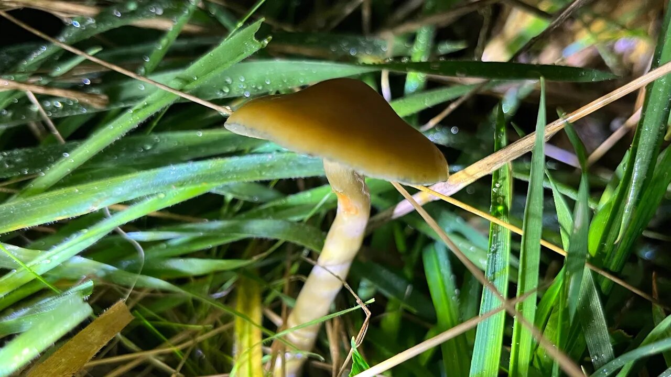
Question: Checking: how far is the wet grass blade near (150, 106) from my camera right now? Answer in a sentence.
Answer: Along the camera's viewing axis, the wet grass blade near (150, 106) is 99 mm out.

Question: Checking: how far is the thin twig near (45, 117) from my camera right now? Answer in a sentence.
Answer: Along the camera's viewing axis, the thin twig near (45, 117) is 103 mm out.

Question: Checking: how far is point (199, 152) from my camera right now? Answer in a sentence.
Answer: Along the camera's viewing axis, point (199, 152) is 110 mm out.

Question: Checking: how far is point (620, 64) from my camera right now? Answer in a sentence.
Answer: Along the camera's viewing axis, point (620, 64) is 136 mm out.

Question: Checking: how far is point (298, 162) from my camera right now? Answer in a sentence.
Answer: Along the camera's viewing axis, point (298, 162) is 109 mm out.

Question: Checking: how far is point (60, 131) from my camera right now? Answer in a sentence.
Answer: Along the camera's viewing axis, point (60, 131) is 110 mm out.

